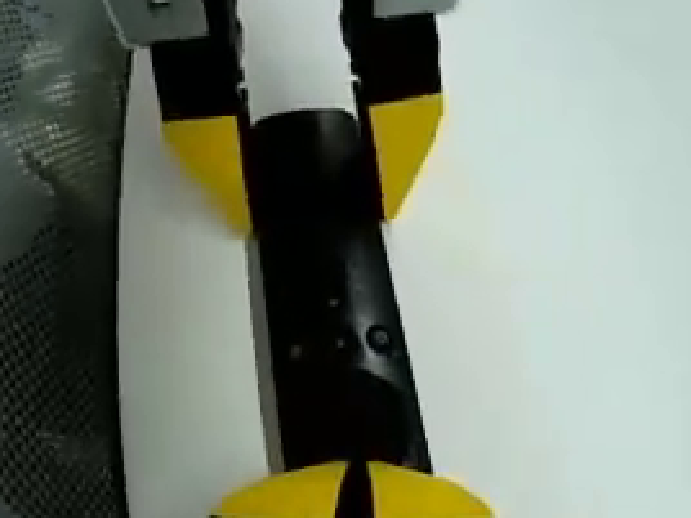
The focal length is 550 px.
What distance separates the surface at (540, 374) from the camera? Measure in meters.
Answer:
Its depth is about 0.161 m.
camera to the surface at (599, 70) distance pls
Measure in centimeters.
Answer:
It's 21.8 cm away.
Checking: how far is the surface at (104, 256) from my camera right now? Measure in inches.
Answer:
About 7.8 in.
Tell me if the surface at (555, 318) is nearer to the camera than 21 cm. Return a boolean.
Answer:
True
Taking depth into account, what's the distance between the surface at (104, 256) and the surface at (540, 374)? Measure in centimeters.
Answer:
I get 16.2 cm.
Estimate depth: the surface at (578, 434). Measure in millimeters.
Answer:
Roughly 152 mm from the viewpoint.
